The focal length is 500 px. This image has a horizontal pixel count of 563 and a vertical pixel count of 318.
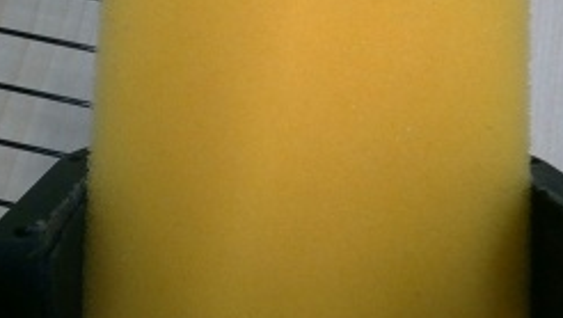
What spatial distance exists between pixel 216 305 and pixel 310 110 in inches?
1.19

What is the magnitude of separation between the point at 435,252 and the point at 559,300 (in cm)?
2.0

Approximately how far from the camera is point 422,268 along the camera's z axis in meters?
0.073

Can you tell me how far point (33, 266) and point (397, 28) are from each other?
0.059 metres

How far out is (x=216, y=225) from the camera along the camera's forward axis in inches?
2.74

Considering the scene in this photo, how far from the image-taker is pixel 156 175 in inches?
2.74

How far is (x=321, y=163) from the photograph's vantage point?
0.070m

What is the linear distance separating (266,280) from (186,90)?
29 millimetres

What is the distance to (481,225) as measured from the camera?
0.075m

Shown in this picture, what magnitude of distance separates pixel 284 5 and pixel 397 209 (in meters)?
0.033

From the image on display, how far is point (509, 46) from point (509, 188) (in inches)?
0.85

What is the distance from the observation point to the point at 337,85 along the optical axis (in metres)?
0.070

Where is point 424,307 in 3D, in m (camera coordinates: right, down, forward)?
(0.020, 0.021, 0.073)

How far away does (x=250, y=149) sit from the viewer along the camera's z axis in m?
0.069

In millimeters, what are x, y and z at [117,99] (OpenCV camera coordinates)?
(-24, -9, 70)

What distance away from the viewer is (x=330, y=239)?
71 millimetres

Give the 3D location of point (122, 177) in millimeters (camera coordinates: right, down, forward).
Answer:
(-23, 3, 71)

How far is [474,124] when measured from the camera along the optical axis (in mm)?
75
